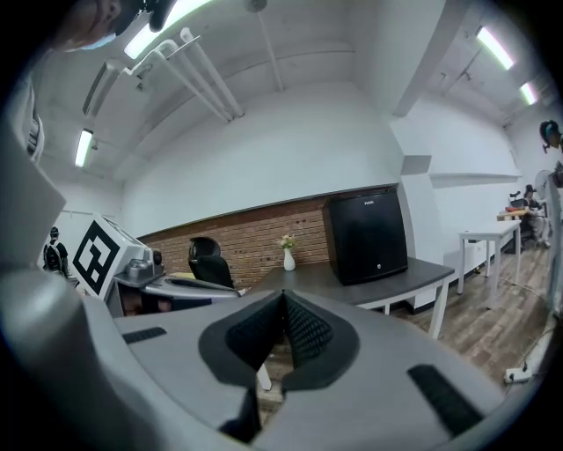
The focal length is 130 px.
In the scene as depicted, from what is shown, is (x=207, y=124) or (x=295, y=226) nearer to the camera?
(x=295, y=226)

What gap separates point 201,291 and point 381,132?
6.606 feet

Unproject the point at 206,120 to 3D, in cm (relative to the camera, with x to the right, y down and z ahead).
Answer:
(-132.9, -177.2, 173.9)

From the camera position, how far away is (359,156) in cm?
124.1

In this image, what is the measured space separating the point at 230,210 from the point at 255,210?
0.302m

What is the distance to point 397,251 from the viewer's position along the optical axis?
0.612 metres

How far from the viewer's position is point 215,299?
0.119 metres

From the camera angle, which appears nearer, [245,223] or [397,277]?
[397,277]

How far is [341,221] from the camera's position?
682 millimetres

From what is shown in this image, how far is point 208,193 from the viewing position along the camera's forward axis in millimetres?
1583

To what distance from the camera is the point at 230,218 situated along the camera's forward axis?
163.4 cm

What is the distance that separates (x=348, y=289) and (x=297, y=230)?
0.891 metres

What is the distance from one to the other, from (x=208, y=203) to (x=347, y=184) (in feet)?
5.428

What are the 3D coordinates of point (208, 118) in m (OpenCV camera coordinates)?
(-1.277, -1.791, 1.730)

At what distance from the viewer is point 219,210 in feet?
5.021

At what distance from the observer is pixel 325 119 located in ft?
4.398

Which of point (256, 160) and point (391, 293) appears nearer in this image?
point (391, 293)
